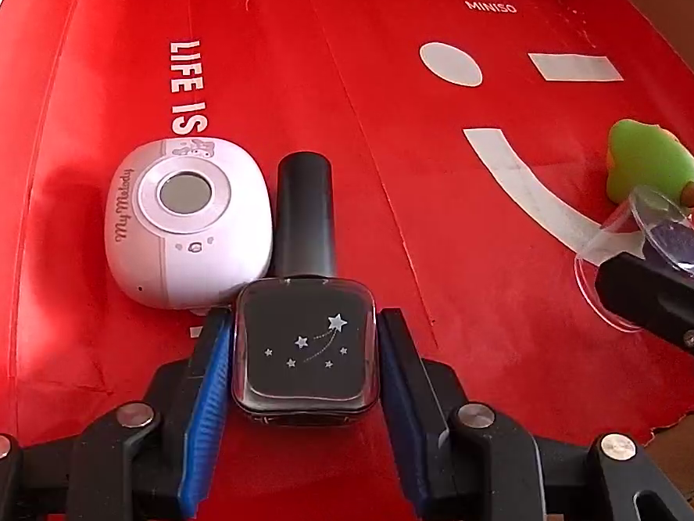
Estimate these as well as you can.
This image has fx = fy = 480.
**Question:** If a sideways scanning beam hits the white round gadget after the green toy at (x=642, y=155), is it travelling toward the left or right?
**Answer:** left

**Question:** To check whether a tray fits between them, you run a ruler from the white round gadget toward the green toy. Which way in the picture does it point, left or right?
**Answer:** right

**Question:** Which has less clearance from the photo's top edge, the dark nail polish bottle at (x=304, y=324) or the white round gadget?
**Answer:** the white round gadget

